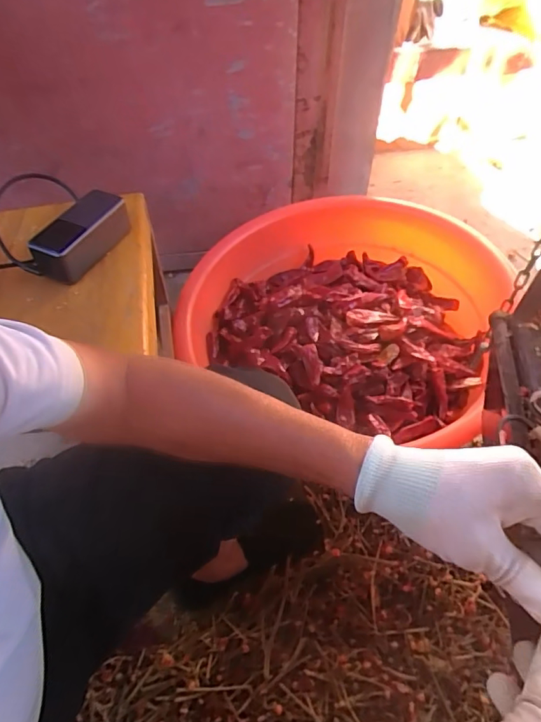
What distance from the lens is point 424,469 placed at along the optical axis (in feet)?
0.924

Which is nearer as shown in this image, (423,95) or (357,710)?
(357,710)

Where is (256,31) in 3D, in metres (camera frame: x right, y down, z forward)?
(-0.023, -0.533, 0.781)

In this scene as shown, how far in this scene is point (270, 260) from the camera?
1001 mm

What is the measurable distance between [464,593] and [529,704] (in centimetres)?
53.7

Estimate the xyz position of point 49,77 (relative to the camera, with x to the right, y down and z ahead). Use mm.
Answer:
(-369, -473, 805)

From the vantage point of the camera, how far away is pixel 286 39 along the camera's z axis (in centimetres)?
79.7

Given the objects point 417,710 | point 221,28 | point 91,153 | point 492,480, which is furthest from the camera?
point 91,153

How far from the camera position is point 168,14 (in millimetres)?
750

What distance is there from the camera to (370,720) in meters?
0.619

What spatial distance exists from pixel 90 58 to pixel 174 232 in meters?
0.364

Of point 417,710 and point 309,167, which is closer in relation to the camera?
point 417,710

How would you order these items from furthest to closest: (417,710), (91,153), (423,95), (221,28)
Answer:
(423,95) > (91,153) > (221,28) > (417,710)

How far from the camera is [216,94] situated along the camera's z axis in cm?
86.3

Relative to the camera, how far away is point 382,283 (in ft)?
3.009

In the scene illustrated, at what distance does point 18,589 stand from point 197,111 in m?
0.814

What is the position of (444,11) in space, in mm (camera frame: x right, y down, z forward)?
(392, -785, 1086)

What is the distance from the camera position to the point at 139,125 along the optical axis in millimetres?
897

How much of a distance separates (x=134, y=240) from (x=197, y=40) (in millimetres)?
394

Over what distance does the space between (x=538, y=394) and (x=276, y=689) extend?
1.688ft

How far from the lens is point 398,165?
134.3cm

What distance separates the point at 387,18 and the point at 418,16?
0.722 feet

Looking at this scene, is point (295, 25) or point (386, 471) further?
point (295, 25)
